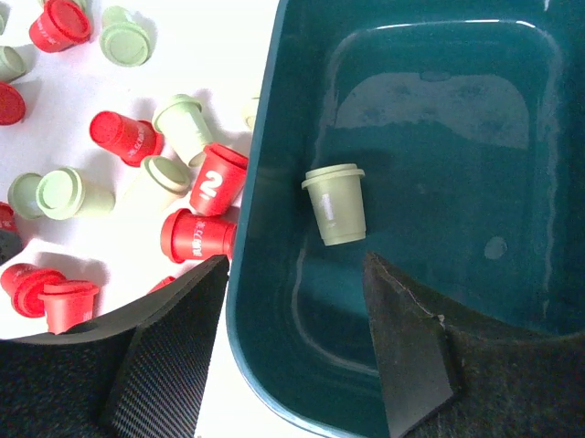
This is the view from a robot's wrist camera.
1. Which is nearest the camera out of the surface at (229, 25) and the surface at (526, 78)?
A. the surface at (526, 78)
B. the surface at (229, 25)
A. the surface at (526, 78)
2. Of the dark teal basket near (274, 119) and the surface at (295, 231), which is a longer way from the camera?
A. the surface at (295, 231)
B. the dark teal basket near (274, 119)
A. the surface at (295, 231)
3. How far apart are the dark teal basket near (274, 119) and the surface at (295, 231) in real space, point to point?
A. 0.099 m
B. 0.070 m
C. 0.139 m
B. 0.070 m
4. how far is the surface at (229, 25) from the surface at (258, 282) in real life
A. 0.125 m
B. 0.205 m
B. 0.205 m
